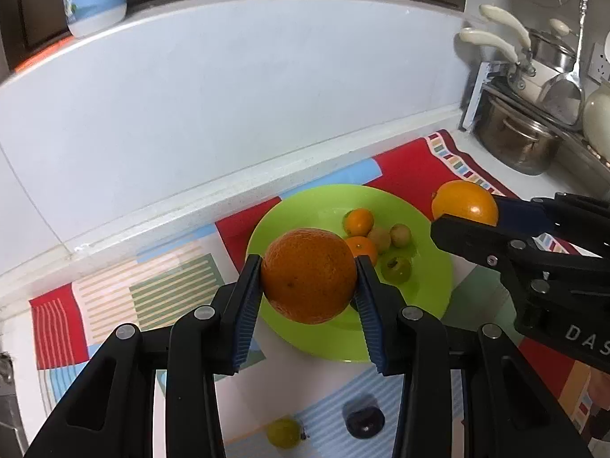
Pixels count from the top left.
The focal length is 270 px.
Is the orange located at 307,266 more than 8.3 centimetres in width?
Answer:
No.
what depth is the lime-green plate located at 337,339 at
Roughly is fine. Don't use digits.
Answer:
Twenty-one centimetres.
